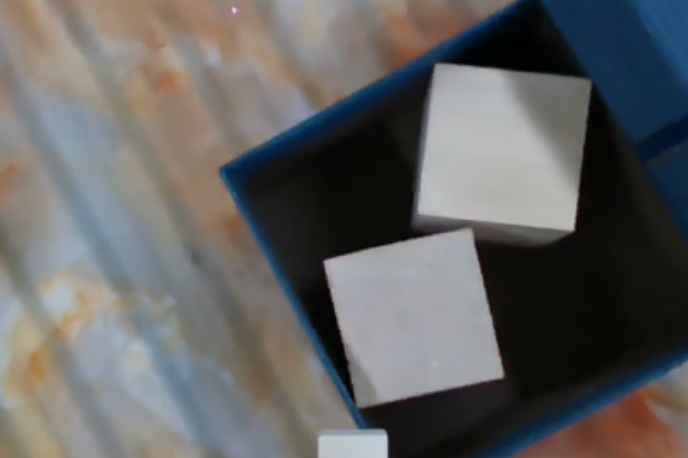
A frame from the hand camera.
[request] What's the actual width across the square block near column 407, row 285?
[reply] ~5.7 centimeters
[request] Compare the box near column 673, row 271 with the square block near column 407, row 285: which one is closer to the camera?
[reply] the square block
